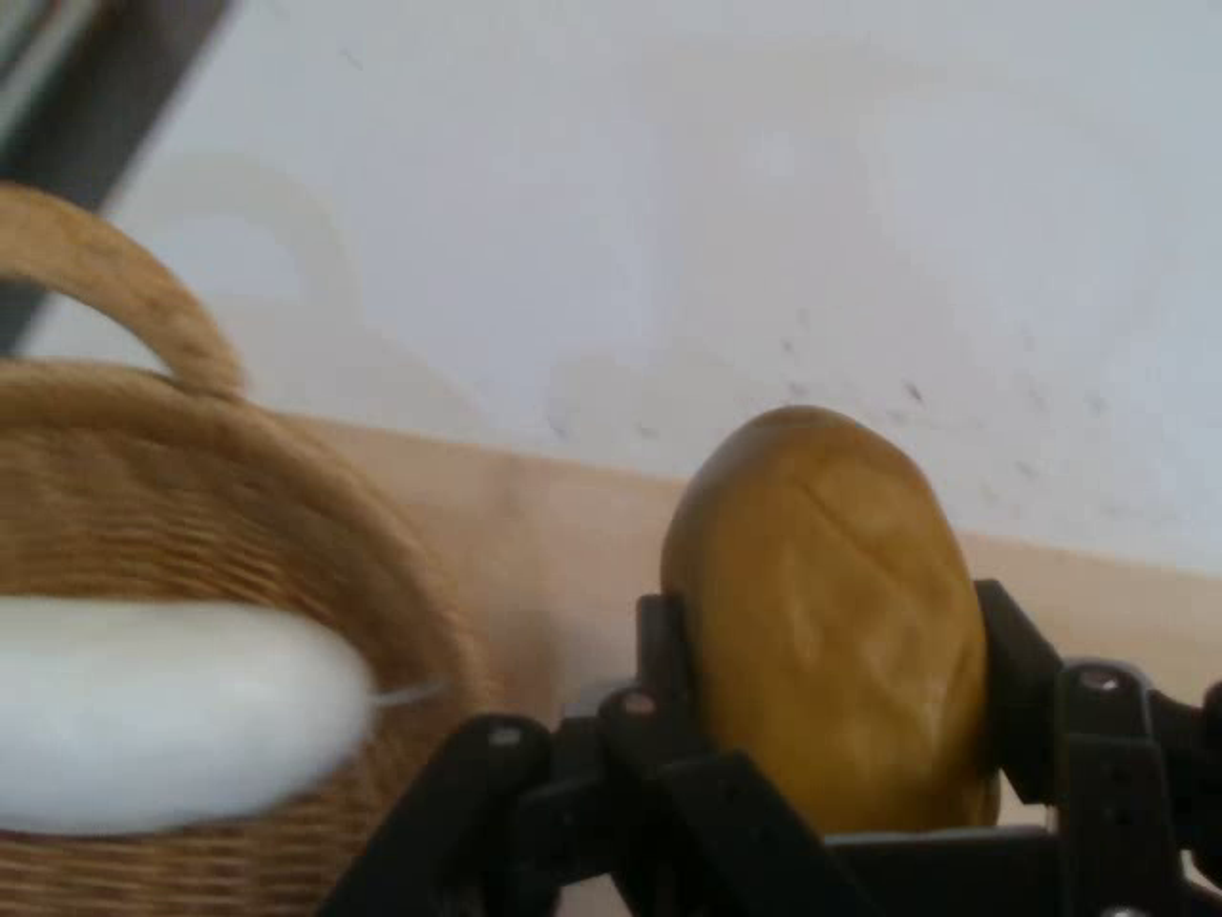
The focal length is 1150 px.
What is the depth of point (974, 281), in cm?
40.4
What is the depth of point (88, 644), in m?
0.287
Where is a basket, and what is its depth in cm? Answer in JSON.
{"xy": [149, 486], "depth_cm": 32.5}
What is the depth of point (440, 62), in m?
0.446
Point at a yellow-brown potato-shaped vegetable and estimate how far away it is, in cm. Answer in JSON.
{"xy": [812, 562], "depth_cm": 16.2}
